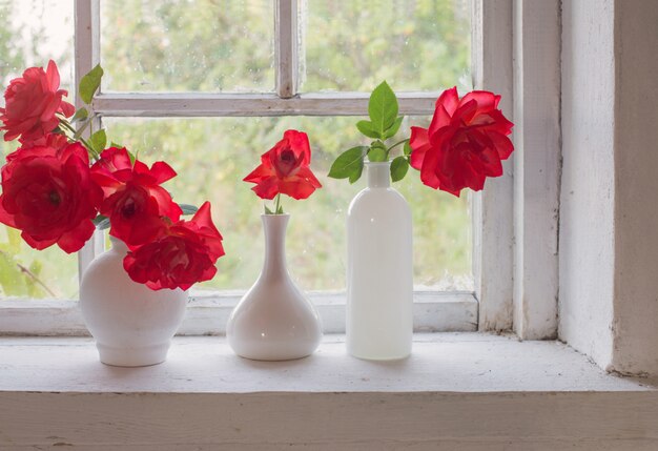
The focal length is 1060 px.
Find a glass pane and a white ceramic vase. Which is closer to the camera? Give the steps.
Glass pane: pixel (309, 214), depth: about 131.8 cm
White ceramic vase: pixel (378, 269), depth: about 118.3 cm
Comparison: 118.3 < 131.8
Closer to the camera: white ceramic vase
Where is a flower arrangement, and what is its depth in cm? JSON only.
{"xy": [434, 146], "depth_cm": 110.2}
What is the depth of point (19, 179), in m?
1.05
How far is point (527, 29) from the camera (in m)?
1.24
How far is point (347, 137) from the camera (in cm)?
131.8
